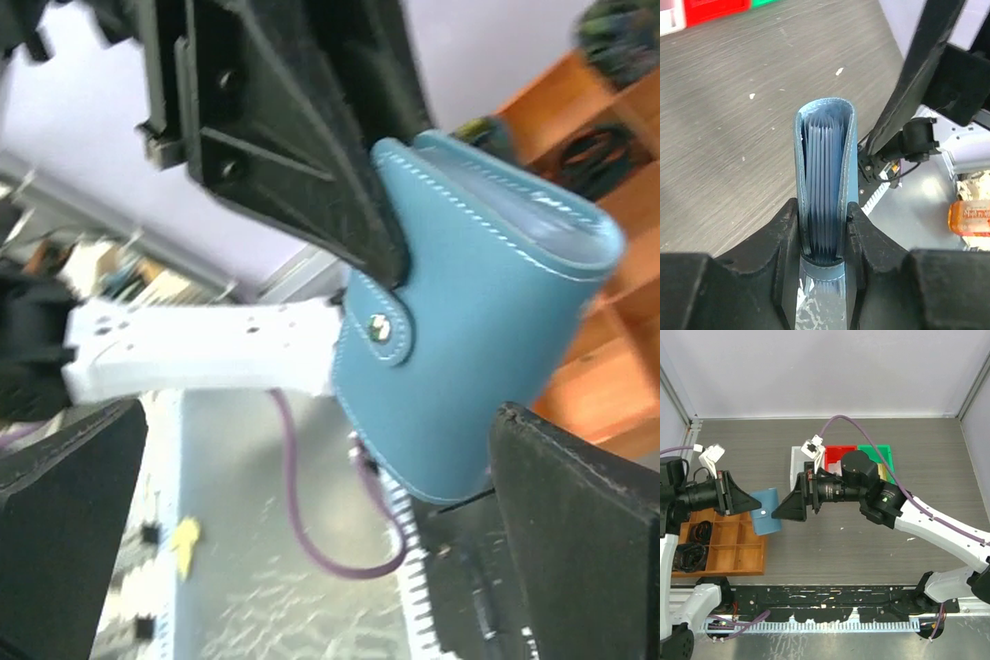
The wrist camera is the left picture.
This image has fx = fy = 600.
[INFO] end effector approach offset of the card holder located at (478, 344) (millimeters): 17
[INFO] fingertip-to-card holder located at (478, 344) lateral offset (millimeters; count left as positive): -44
